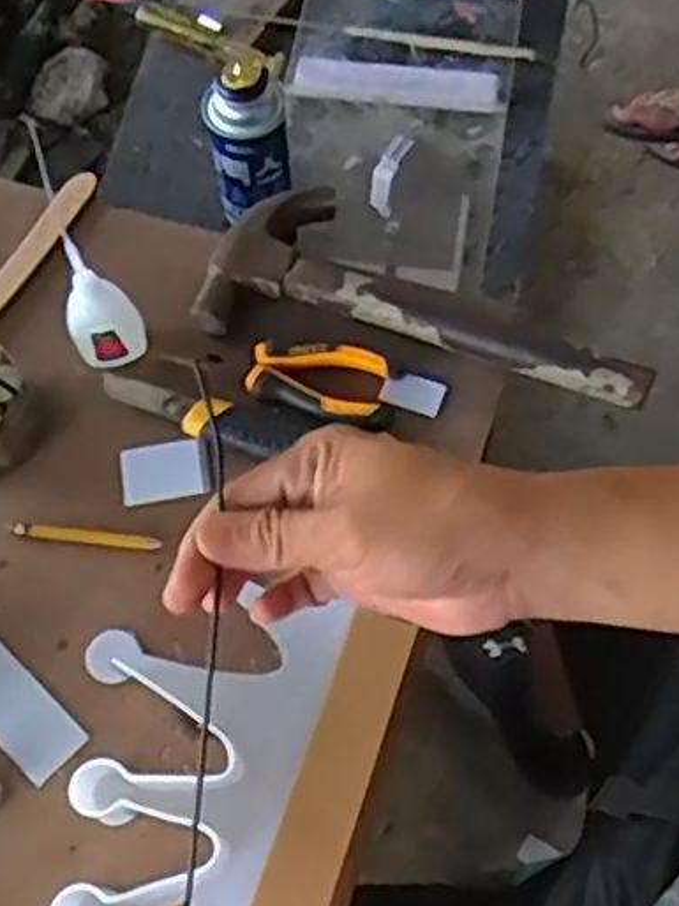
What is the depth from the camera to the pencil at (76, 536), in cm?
62.4
